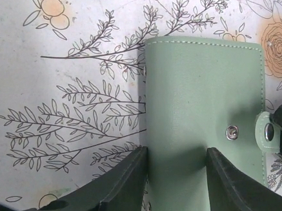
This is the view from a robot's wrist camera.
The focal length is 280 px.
Relative to the camera, the sage-green folding wallet at x=199, y=82 sits at a depth of 0.15 meters.
Measured in 3D, the distance from the sage-green folding wallet at x=199, y=82 to the spot at pixel x=197, y=174 is 0.05 meters.
In the real scene, the spot at pixel x=53, y=186 and the spot at pixel x=270, y=168 are separated by 0.14 meters, point to point.
The image puts the spot at pixel x=53, y=186 at a depth of 0.14 meters.
The range from the camera to the spot at pixel x=197, y=174 is 0.14 meters.
Between the spot at pixel x=270, y=168 and the spot at pixel x=59, y=4, the one more in the foreground is the spot at pixel x=59, y=4.
The spot at pixel x=13, y=175 is at a depth of 0.13 meters.
Measured from the camera, the spot at pixel x=59, y=154 is 0.14 meters away.
